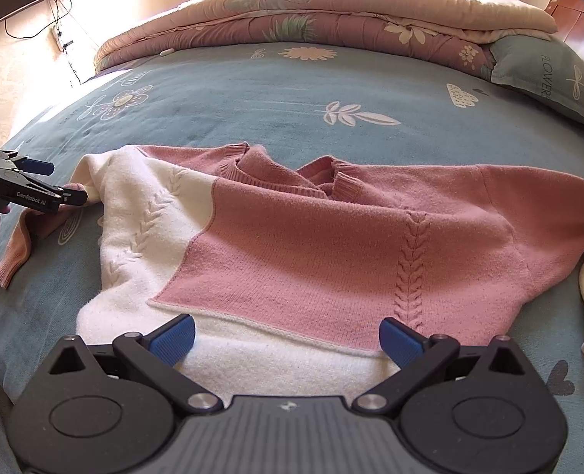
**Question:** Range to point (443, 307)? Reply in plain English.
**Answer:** Point (443, 307) has a depth from the camera of 7.1 inches.

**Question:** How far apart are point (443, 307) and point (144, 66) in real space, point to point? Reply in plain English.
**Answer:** Measured in 3D, the distance from point (443, 307) to point (144, 66) is 41.5 inches.

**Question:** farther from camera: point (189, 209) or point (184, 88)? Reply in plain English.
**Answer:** As for point (189, 209) and point (184, 88), the farther away is point (184, 88).

